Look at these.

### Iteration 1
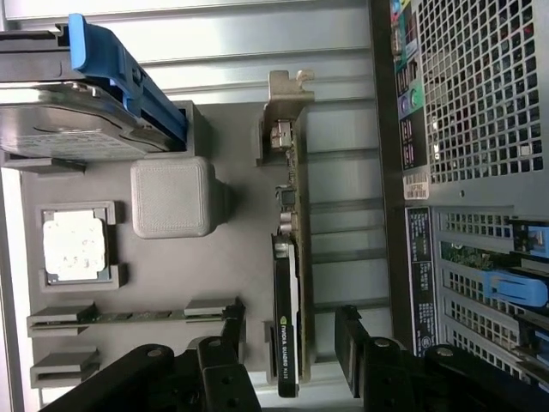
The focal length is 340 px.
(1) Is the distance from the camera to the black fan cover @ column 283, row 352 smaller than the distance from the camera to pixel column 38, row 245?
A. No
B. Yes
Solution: B

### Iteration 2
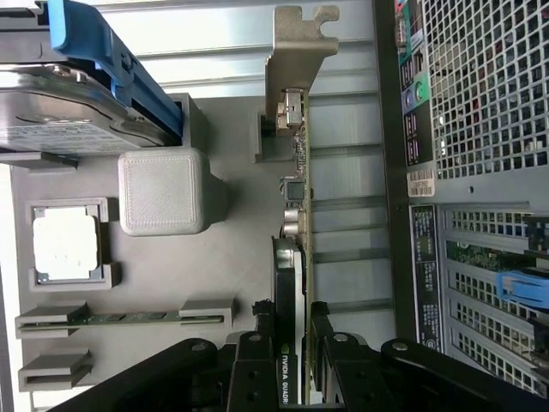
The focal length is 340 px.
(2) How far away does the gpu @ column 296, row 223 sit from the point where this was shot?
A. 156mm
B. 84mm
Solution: A
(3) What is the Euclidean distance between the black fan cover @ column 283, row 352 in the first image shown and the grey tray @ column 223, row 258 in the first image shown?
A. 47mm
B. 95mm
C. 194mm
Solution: B

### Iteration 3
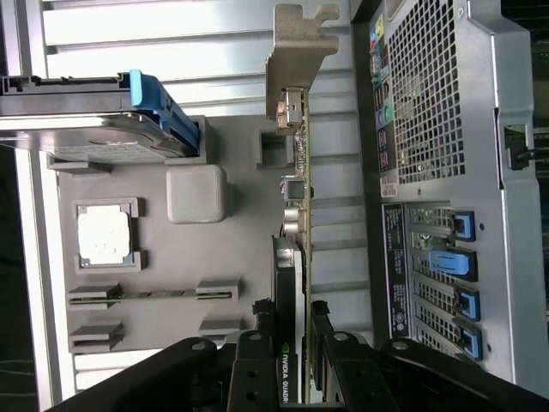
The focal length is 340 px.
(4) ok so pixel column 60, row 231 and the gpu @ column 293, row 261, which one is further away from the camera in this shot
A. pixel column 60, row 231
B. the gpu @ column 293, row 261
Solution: A

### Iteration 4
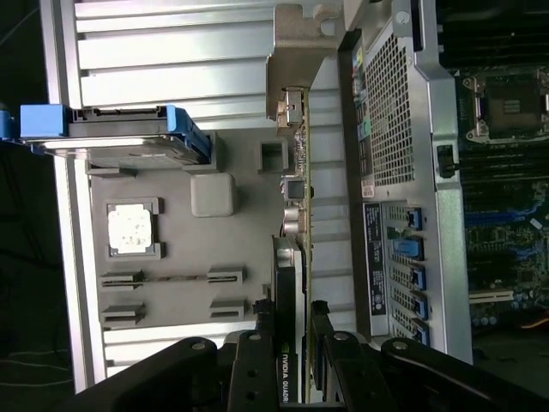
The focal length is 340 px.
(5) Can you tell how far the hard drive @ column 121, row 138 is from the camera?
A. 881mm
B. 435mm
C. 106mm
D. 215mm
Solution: D
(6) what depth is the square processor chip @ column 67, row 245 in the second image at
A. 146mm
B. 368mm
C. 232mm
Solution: C
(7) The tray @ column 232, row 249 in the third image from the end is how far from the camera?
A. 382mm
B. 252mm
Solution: B
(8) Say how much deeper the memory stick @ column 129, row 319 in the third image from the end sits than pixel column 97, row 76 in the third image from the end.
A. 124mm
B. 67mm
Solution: A
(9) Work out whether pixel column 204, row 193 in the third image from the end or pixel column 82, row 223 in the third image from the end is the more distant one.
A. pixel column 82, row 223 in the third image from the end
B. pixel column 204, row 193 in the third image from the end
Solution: A
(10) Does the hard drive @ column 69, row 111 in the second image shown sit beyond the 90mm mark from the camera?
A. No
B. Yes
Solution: B
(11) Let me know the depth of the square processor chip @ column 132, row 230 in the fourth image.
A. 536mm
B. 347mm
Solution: B
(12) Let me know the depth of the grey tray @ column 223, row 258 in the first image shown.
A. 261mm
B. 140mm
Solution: A
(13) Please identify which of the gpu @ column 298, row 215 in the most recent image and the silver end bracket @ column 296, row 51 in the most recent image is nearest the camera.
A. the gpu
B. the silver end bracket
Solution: B
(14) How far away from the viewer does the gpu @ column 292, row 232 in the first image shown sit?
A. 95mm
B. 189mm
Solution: B
